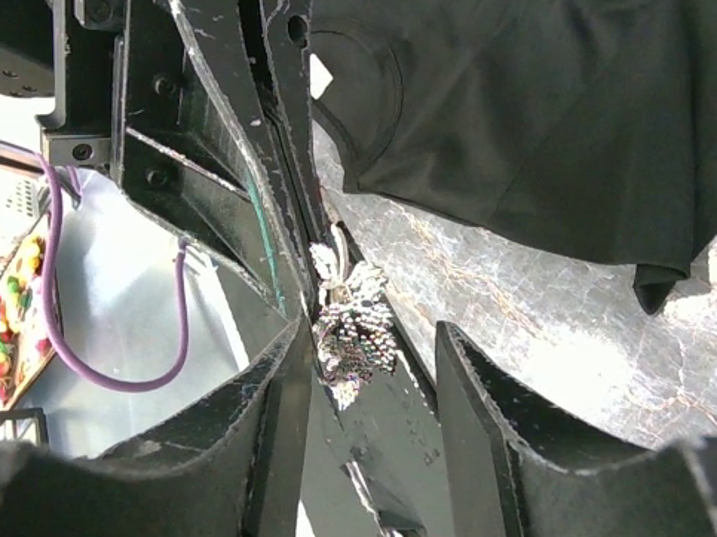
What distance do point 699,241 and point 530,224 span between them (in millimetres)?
80

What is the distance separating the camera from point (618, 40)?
0.287 metres

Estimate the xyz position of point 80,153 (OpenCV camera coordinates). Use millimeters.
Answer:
(-87, -36, 183)

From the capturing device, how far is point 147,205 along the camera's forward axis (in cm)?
18.1

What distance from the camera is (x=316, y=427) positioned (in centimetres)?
37.7

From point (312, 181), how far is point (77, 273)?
61.9cm

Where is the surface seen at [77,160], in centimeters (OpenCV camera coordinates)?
(-8.7, -3.3, 18.1)

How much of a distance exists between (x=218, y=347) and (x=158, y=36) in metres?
0.338

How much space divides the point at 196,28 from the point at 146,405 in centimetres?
44.9

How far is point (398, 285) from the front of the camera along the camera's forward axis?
0.360 metres

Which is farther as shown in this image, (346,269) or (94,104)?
(94,104)

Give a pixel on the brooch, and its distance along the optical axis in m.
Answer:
[351, 321], 0.147 m

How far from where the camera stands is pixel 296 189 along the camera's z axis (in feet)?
0.511

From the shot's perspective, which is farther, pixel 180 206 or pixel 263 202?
pixel 180 206

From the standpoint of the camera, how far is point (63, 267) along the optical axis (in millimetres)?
723

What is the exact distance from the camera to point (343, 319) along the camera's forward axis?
0.147m

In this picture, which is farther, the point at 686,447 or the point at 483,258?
the point at 483,258

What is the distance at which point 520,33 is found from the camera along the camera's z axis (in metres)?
0.332
